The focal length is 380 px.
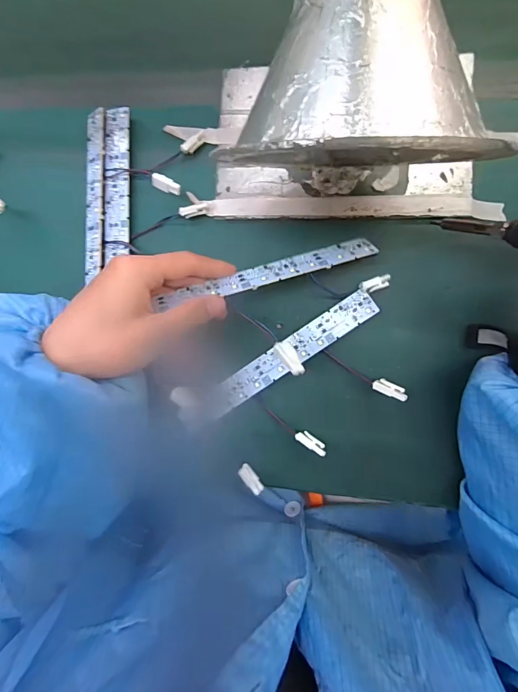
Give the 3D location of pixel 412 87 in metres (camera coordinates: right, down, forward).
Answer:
(0.077, -0.132, 0.183)

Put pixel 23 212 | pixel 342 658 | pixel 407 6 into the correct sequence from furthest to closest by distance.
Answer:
pixel 23 212, pixel 342 658, pixel 407 6

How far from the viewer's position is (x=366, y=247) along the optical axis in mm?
307

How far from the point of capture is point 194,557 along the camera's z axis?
402 millimetres

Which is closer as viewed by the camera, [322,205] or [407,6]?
[407,6]

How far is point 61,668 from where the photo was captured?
27.6cm

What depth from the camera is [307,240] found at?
34.0cm

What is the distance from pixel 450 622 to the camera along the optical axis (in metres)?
0.34

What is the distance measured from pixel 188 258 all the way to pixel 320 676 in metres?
0.32

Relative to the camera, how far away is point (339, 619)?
0.35m

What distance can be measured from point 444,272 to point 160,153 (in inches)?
10.84

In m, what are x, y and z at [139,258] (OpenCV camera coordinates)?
(-0.081, -0.061, 0.247)

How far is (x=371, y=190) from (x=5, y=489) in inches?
14.54

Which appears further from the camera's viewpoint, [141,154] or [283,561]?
[283,561]

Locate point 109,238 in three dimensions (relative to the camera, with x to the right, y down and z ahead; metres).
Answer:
(-0.140, -0.103, 0.338)

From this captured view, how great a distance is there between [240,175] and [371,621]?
0.41 metres

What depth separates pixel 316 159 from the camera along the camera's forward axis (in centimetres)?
29.6

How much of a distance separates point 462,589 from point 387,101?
1.324 feet

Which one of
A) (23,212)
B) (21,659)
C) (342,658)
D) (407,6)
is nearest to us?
(407,6)

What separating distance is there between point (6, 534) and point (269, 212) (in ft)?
1.12

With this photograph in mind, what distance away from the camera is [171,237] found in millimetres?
340

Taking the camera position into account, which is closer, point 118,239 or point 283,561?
point 118,239

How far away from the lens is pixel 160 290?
0.29m
